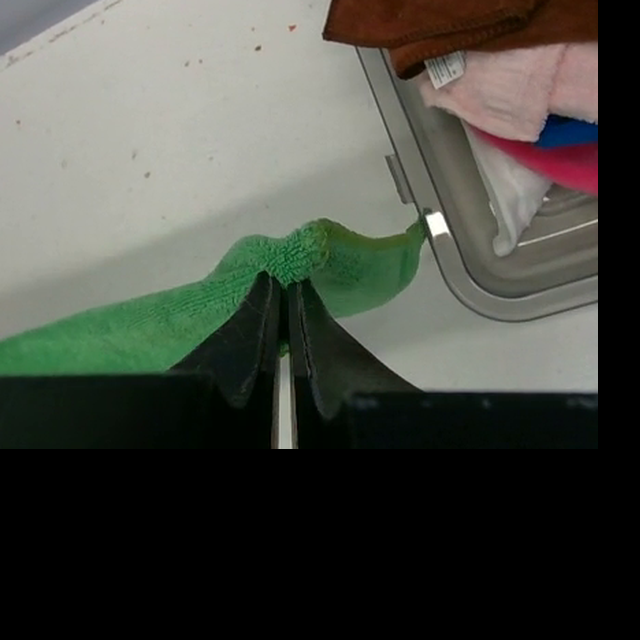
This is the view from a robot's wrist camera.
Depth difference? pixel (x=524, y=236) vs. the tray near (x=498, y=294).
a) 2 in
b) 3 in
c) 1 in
b) 3 in
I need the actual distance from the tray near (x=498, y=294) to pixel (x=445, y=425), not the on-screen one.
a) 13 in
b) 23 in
a) 13 in
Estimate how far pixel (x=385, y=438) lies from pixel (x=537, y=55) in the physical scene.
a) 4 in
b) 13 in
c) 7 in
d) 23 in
b) 13 in
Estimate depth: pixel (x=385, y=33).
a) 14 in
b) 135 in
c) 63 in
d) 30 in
a) 14 in
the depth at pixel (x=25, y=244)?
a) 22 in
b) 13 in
a) 22 in
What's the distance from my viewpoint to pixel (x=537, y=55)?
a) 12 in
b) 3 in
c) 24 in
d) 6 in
a) 12 in
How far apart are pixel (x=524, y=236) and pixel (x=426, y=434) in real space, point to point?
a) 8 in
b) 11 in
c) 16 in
c) 16 in
